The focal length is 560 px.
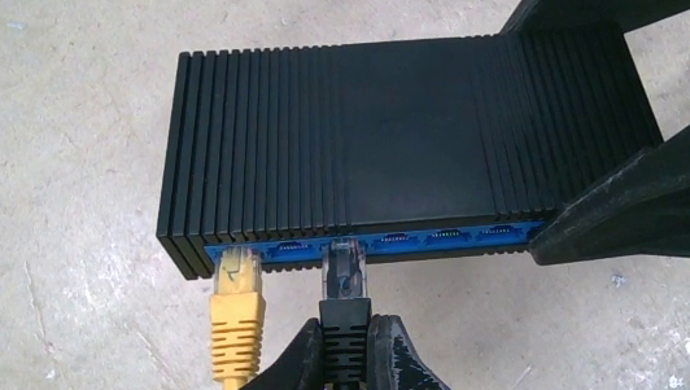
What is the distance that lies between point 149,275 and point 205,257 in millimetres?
122

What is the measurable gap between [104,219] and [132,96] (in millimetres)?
62

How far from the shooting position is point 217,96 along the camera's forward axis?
0.169 meters

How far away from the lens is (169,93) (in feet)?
0.926

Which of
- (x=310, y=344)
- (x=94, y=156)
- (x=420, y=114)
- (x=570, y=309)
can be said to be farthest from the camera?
(x=94, y=156)

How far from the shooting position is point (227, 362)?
13.9 cm

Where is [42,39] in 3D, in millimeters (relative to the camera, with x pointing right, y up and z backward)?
(-150, 77, -294)

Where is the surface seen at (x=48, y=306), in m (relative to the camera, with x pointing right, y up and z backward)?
(-0.137, -0.052, -0.264)

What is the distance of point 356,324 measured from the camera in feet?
0.449

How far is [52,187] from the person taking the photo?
0.276 meters

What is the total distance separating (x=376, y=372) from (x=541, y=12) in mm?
123

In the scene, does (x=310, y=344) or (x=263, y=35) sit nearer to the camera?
(x=310, y=344)

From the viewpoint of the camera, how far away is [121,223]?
0.270 m

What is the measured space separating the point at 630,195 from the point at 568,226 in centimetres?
2.1

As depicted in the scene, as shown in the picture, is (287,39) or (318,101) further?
(287,39)

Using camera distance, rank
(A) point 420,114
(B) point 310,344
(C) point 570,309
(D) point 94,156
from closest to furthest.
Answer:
(B) point 310,344 → (A) point 420,114 → (C) point 570,309 → (D) point 94,156

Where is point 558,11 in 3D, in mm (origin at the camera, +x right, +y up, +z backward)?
(66, 57, -170)

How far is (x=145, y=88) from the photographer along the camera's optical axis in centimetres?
28.4

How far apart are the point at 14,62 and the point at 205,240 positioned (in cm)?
20.6

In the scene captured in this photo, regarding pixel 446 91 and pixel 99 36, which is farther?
pixel 99 36

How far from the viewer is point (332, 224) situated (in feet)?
0.477

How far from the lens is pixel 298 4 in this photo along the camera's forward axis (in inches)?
11.31

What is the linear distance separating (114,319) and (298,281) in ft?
0.283
